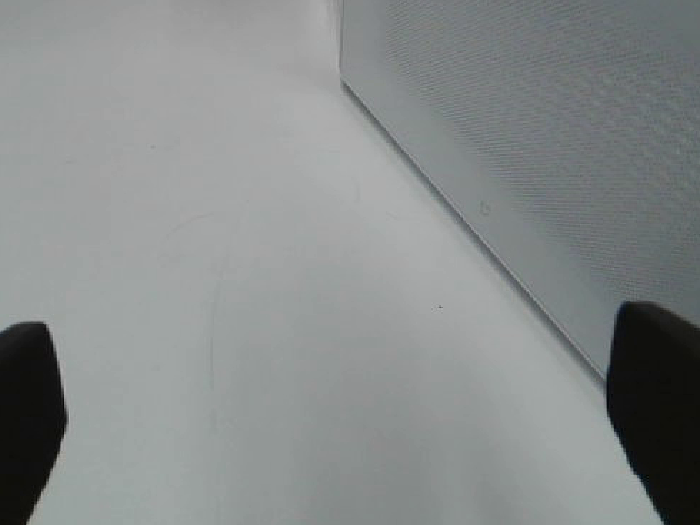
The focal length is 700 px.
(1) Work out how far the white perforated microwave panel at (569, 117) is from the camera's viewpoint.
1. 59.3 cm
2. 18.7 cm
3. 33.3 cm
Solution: 3
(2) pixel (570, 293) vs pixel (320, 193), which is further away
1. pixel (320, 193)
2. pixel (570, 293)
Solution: 1
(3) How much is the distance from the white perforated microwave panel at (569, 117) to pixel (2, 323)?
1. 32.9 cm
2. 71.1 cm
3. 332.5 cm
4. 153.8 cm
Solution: 1
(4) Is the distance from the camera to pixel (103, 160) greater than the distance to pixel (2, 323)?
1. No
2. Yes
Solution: 2
